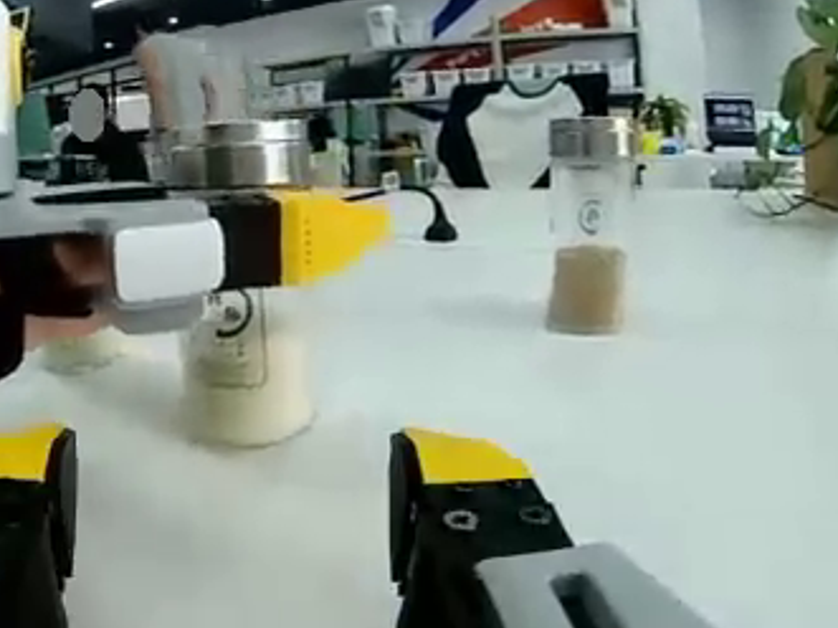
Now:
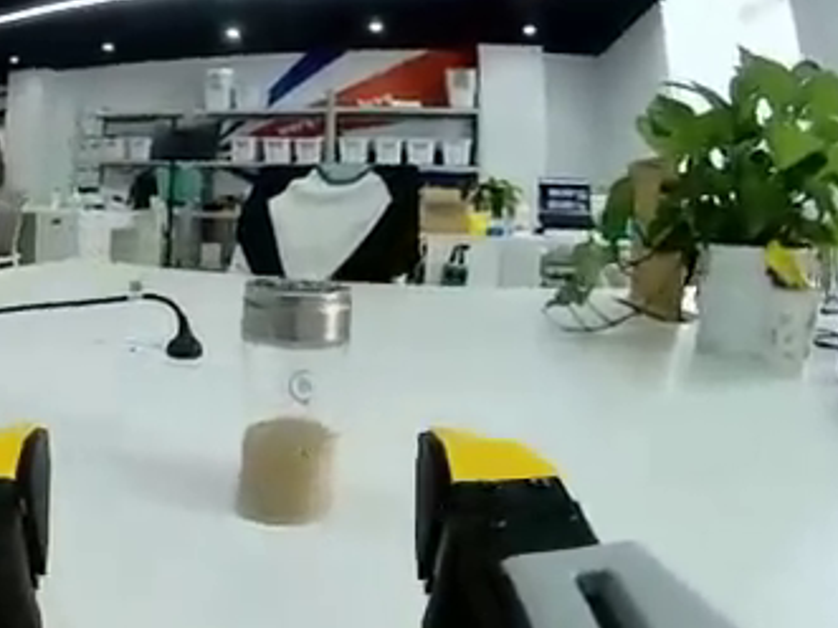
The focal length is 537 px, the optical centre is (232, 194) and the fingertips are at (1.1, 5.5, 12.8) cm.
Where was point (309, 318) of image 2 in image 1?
[601, 137]
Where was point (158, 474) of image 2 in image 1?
[471, 314]
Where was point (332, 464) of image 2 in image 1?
[627, 284]
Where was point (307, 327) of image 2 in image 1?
[600, 145]
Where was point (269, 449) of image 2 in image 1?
[575, 270]
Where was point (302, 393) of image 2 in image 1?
[590, 224]
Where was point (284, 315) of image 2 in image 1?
[578, 136]
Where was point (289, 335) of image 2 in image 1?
[585, 153]
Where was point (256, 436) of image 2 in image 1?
[563, 259]
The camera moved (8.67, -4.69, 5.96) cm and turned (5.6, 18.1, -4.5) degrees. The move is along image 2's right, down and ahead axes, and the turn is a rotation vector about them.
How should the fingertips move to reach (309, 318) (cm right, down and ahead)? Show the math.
Match in image 1: (601, 137)
Lens distortion: too large to triangulate
Depth by eye ~ 23.9 cm
Right of the camera ~ 3.5 cm
Down from the camera ~ 5.7 cm
From the fingertips = (right, down, depth) - fingertips = (3.5, 5.7, 23.9) - (1.1, 5.5, 12.8) = (2.4, 0.2, 11.1) cm
Between the fingers? no
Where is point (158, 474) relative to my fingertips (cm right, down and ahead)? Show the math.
Match in image 1: (471, 314)
Lens distortion: too large to triangulate
Depth by eye ~ 28.4 cm
Right of the camera ~ -4.4 cm
Down from the camera ~ 16.6 cm
From the fingertips = (right, down, depth) - fingertips = (-4.4, 16.6, 28.4) - (1.1, 5.5, 12.8) = (-5.5, 11.1, 15.6) cm
Between the fingers? no
